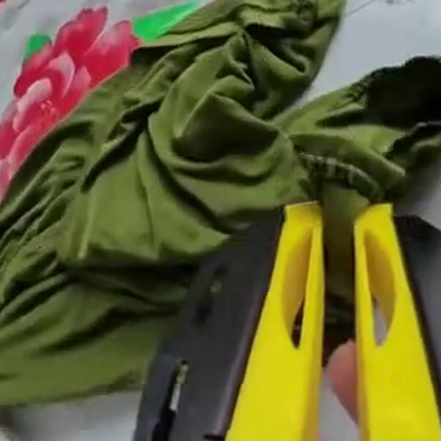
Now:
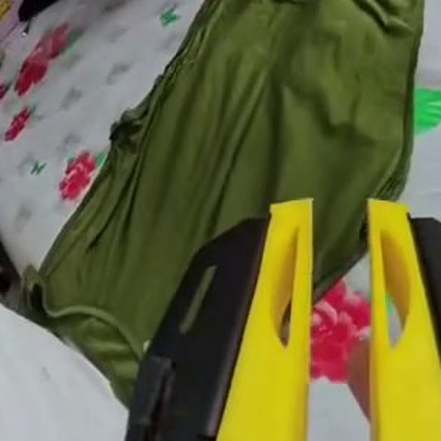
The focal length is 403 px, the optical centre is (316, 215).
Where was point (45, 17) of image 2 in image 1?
out of view
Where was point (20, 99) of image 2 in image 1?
out of view
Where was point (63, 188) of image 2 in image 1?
out of view
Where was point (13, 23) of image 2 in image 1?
out of view
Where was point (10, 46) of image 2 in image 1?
out of view
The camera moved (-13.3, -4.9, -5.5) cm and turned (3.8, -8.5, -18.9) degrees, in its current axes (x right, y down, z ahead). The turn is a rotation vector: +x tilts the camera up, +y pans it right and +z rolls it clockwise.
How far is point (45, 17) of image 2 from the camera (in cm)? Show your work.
Same point in image 1: out of view, so can't triangulate
Depth by eye ≈ 89.8 cm
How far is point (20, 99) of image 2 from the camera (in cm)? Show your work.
Same point in image 1: out of view, so can't triangulate
Depth by eye ≈ 74.7 cm
